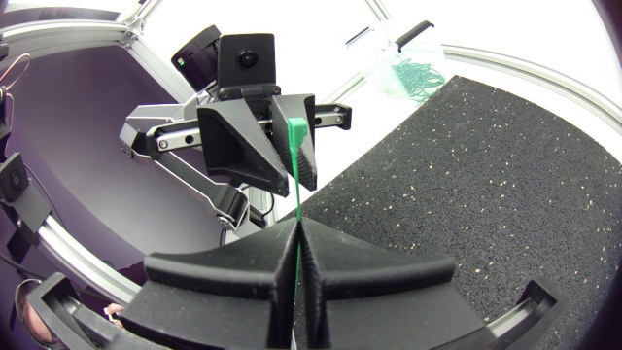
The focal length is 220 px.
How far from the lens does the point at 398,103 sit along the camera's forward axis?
0.53m

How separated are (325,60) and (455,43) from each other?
459mm

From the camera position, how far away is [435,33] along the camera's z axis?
1.165 ft

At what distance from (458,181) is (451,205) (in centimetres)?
4.4

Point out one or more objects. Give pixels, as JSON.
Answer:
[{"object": "transparent bin", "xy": [408, 59]}]

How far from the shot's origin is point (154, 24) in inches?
21.11

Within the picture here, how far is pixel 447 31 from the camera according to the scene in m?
0.46

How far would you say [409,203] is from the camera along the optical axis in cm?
32.4

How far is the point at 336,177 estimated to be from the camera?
0.50 meters

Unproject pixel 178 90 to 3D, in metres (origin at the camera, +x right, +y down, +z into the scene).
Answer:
(-0.426, -0.252, 0.648)

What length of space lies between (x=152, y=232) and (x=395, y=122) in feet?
5.34

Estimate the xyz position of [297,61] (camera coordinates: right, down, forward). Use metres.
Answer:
(-0.014, -0.361, 0.722)

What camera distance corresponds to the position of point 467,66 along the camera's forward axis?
42.3 cm

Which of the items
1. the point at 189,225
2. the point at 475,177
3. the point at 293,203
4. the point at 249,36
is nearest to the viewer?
the point at 249,36

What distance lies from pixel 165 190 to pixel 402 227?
6.286ft

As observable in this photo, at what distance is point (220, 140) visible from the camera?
138 mm

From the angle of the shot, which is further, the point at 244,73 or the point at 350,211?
the point at 350,211

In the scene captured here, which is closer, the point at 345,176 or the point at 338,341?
the point at 338,341
